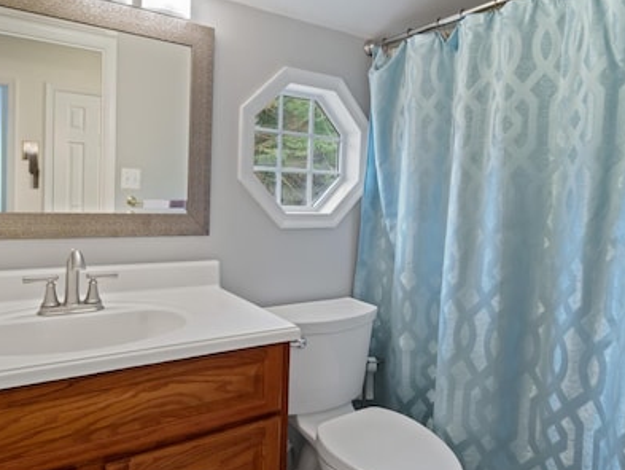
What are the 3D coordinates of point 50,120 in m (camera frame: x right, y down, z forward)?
(-0.80, -0.35, 1.38)

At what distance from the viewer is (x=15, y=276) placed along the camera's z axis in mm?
1317

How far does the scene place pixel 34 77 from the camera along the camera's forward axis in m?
1.35

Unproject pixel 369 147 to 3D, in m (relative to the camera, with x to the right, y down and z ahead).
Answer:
(0.26, -0.40, 2.03)

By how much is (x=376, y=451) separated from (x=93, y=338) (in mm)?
919

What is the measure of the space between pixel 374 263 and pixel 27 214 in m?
1.31

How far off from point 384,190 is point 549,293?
0.79 metres

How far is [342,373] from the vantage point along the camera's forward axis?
68.1 inches

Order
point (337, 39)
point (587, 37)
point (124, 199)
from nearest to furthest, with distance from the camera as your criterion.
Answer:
point (587, 37)
point (124, 199)
point (337, 39)

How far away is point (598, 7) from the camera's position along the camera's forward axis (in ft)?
4.05

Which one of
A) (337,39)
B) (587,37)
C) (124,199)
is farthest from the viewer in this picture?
(337,39)

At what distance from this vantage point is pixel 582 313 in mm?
1293

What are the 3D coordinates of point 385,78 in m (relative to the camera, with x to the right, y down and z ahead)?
(0.31, -0.66, 1.90)

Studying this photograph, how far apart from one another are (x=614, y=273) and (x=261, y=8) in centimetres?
145

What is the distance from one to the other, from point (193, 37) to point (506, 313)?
1.40 m

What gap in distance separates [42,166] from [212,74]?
24.9 inches

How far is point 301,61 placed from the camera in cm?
181

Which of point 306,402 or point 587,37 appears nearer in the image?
point 587,37

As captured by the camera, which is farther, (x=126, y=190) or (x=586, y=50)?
(x=126, y=190)

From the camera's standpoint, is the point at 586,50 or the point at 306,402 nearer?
the point at 586,50

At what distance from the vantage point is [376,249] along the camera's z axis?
2005 mm

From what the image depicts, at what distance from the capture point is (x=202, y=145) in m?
1.61

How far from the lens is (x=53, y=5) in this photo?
1339 millimetres
